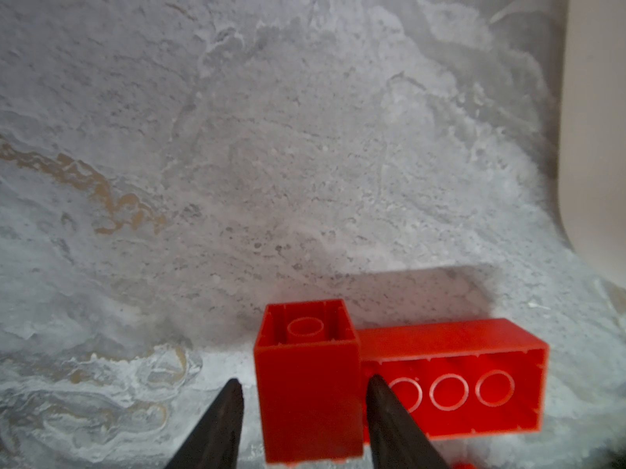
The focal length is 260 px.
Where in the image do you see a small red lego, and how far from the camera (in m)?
[308, 405], 0.077 m

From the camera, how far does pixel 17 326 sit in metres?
0.102

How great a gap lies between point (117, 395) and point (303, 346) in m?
0.094

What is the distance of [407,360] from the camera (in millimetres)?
93

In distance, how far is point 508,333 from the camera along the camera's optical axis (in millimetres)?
97

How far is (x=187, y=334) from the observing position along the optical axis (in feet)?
0.348

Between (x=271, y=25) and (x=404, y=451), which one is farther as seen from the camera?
(x=271, y=25)

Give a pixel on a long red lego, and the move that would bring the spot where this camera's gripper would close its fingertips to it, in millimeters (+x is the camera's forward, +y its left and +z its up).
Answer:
[461, 378], offset (-3, -55, 8)

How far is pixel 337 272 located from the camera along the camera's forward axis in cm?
10.6

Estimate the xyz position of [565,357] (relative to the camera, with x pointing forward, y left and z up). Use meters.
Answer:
(0.116, -0.109, -0.050)

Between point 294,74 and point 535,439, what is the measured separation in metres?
0.180

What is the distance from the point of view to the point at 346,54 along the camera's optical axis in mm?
95

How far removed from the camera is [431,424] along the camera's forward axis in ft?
0.301

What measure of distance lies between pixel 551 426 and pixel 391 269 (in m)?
0.104

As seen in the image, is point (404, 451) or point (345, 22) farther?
point (345, 22)

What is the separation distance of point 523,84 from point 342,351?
10.8cm

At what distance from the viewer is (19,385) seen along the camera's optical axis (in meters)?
0.105

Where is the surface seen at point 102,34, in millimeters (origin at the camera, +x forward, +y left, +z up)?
(90, 73, 65)
